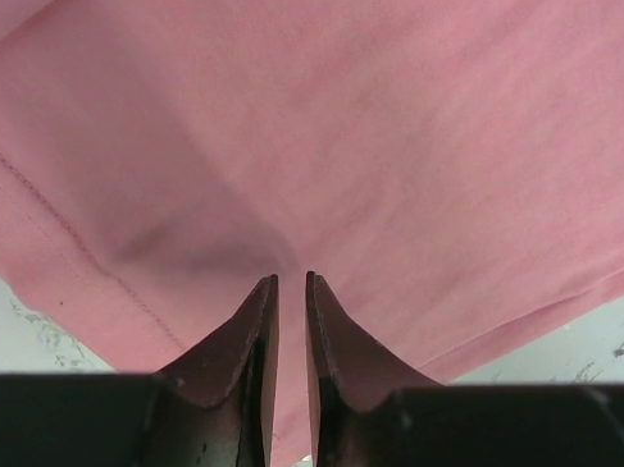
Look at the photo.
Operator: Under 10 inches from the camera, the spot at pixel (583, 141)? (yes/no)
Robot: yes
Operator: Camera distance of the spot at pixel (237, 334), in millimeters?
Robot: about 99 millimeters
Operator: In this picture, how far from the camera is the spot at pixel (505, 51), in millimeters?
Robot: about 136 millimeters
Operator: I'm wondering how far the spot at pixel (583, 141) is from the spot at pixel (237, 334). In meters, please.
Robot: about 0.123 meters
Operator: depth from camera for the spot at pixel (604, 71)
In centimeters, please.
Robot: about 14.4 centimeters
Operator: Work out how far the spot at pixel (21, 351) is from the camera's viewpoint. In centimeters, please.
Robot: about 16.2 centimeters
